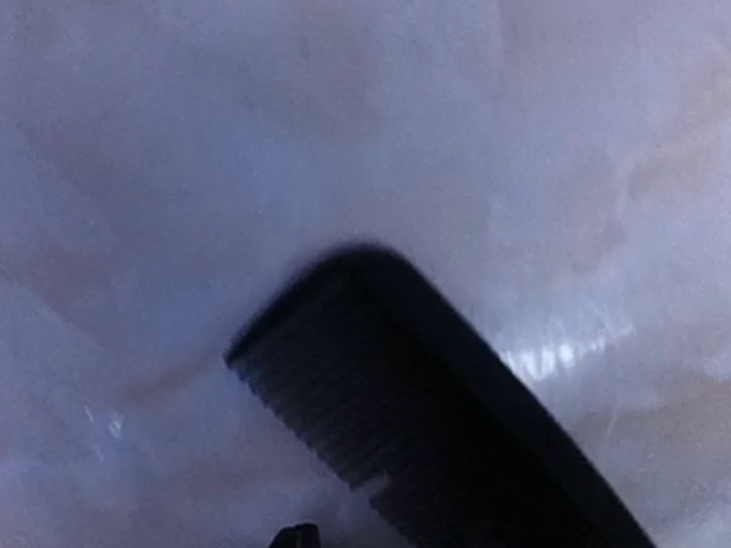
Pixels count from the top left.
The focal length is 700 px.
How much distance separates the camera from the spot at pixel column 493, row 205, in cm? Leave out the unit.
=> 8.7
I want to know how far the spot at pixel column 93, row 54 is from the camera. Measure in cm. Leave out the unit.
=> 7.7
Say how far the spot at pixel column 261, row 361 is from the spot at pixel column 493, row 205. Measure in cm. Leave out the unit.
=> 3.6
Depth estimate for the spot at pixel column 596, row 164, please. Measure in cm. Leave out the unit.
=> 8.7
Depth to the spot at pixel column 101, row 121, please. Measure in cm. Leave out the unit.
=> 7.9
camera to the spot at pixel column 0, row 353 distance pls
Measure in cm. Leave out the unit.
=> 8.6
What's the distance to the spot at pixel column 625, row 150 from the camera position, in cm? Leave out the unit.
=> 8.7
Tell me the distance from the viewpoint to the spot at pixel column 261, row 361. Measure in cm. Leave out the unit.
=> 9.0
